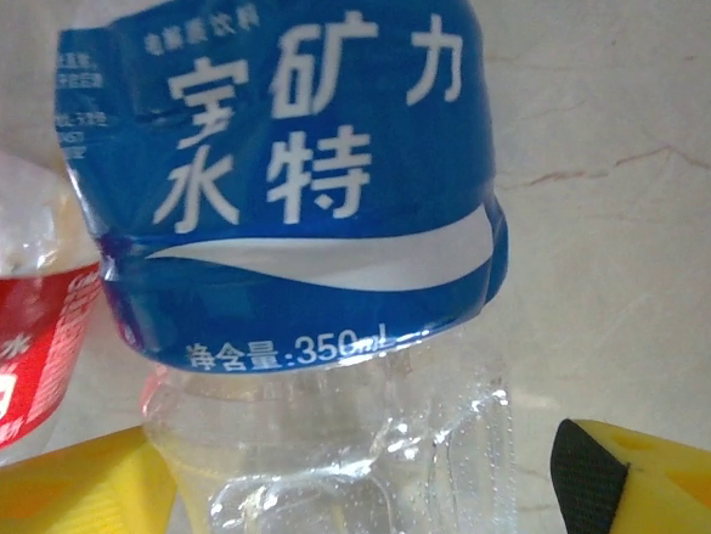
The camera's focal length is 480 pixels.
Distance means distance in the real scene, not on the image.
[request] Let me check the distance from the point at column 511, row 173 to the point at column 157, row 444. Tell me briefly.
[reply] Straight line: 9.0 centimeters.
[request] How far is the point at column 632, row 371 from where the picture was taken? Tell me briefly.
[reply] Approximately 11.1 centimeters.
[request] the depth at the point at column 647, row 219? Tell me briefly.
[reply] Looks like 10.2 centimeters.
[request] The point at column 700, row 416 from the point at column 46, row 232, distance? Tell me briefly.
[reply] Around 17.3 centimeters.
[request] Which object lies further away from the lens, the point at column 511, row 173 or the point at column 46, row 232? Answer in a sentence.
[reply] The point at column 46, row 232 is more distant.
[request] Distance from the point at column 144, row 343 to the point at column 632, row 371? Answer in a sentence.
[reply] It comes to 10.5 centimeters.
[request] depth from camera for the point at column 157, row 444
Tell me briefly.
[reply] Roughly 8.4 centimeters from the viewpoint.
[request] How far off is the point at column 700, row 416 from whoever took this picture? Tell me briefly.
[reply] Roughly 11.0 centimeters.
